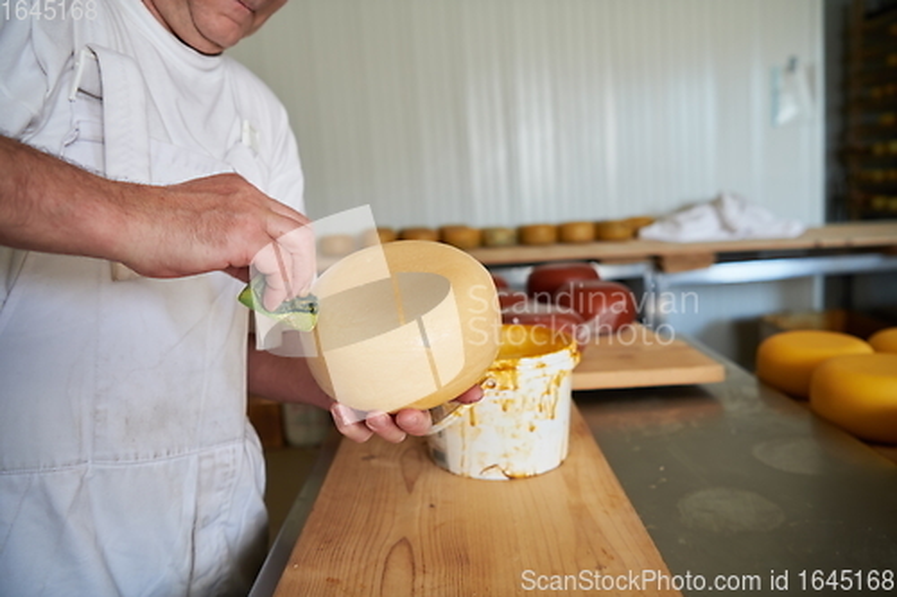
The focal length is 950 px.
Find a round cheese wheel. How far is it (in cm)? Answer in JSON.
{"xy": [402, 327], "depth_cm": 91.6}
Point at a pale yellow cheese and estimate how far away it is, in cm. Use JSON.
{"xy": [802, 357], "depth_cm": 154.1}
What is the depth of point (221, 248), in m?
0.859
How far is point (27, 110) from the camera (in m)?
0.983
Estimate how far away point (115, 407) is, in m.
1.084
